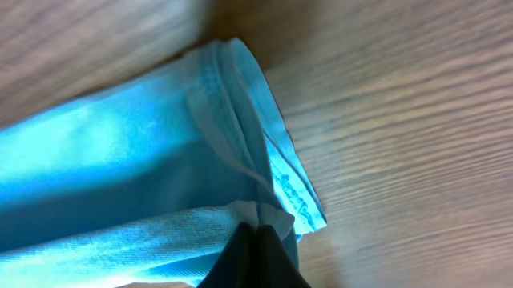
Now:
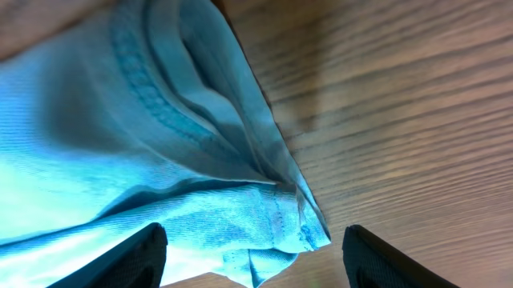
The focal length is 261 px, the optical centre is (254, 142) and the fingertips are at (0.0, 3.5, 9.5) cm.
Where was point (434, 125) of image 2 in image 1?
[394, 133]
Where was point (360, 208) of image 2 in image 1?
[349, 199]
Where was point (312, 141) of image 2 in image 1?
[311, 143]
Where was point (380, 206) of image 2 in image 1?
[364, 197]
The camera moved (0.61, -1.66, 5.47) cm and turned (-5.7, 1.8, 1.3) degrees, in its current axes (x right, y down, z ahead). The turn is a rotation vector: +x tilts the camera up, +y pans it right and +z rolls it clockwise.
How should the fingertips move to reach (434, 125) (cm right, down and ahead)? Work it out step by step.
In image 1: (394, 133)
Lens distortion: small
Without the rotation = (394, 133) rotated by (5.7, -1.8, -1.3) degrees = (384, 104)
Disparity in x = 384 - 434 = -50 px
Pixels from centre = 384 - 254 = 130 px
Depth = (focal length * move right - pixels from centre * move ahead) / disparity = (261 * 0.61 - 130 * 5.47) / (-50) = (159.21 - 711.1) / (-50) = -551.89 / (-50) = 11.0 cm
Right of the camera = (x - centre x) * depth / focal length = (434 - 254) * 11.0 / 261 = 7.6 cm
Down from the camera = (y - centre y) * depth / focal length = (125 - 142) * 11.0 / 261 = -0.7 cm
From the fingertips = (right, down, depth) - fingertips = (7.6, -0.7, 11.0) - (0.0, 3.5, 9.5) = (7.6, -4.2, 1.5) cm
Between the fingers? no
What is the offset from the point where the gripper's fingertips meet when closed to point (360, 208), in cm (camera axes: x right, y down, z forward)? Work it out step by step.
In image 1: (349, 199)
Lens distortion: small
Without the rotation = (349, 199) rotated by (5.7, -1.8, -1.3) degrees = (339, 170)
Disparity in y = 170 - 208 = -38 px
Pixels from centre = 170 - 142 = 28 px
Depth = (focal length * move down - pixels from centre * move ahead) / disparity = (261 * (-1.66) - 28 * 5.47) / (-38) = (-433.26 - 153.16) / (-38) = -586.42 / (-38) = 15.4 cm
Right of the camera = (x - centre x) * depth / focal length = (360 - 254) * 15.4 / 261 = 6.3 cm
Down from the camera = (y - centre y) * depth / focal length = (208 - 142) * 15.4 / 261 = 3.9 cm
From the fingertips = (right, down, depth) - fingertips = (6.3, 3.9, 15.4) - (0.0, 3.5, 9.5) = (6.3, 0.4, 5.9) cm
Between the fingers? no
